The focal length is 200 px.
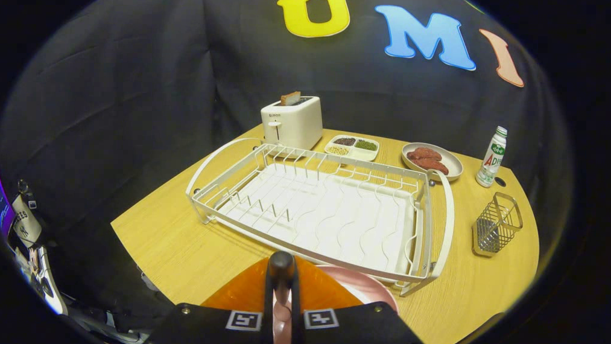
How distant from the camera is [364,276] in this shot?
210mm

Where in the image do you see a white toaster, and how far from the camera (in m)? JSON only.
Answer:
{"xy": [292, 122], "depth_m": 0.510}

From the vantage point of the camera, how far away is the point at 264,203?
0.397 meters

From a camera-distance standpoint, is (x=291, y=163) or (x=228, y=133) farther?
(x=228, y=133)

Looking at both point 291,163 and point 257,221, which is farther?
point 291,163

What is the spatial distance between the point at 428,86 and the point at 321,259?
2.461ft

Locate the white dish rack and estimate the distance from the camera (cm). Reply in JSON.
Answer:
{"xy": [313, 213], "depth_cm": 36.9}

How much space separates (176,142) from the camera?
83.9 cm

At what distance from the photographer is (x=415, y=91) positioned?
60.6 cm

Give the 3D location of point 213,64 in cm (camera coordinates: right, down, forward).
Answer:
(-49.1, -70.3, 86.7)

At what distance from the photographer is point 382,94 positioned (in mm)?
673

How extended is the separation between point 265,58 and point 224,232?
2.762 ft

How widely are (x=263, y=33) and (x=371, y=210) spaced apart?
91.5cm

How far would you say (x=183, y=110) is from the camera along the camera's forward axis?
0.817 meters

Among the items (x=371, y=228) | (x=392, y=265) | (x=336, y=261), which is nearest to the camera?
(x=336, y=261)

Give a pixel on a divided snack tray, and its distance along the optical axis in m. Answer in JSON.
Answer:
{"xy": [351, 148], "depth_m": 0.611}

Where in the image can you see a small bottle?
(492,157)

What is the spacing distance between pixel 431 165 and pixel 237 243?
54.8 cm

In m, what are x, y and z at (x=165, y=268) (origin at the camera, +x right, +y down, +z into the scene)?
(-0.242, 0.195, 0.243)

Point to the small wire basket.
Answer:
(497, 225)

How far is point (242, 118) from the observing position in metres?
1.007

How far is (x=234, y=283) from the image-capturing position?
9.1 cm

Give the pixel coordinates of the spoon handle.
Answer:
(281, 264)
